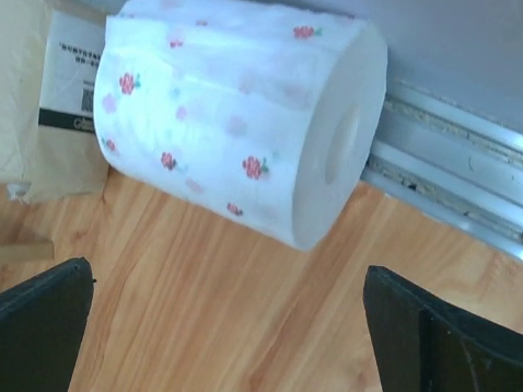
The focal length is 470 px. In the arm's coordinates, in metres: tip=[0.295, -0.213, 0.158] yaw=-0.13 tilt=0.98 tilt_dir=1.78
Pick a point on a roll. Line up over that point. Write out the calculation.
Roll: pixel (241, 81)
Spot straight below the gripper: (349, 250)
Offset right in the image ≈ -0.015 m
Offset up in the image ≈ 0.074 m
Image right, in the arm's axes = (cos(yaw), sin(yaw)) = (cos(-0.13), sin(-0.13)) = (0.992, -0.130)
Image up, in the arm's axes = (-sin(yaw), cos(yaw)) = (0.130, 0.992)
Move = offset right × image right + offset up × image up = -0.015 × (0.992, -0.130) + 0.074 × (0.130, 0.992) = (-0.005, 0.075) m
New position = tip + move = (0.295, -0.213) + (-0.005, 0.075) = (0.290, -0.138) m
Length of the move = √((-0.005)² + 0.075²) = 0.075 m
Lined up before the move (within 0.02 m)? 0.075 ≥ 0.02, so no
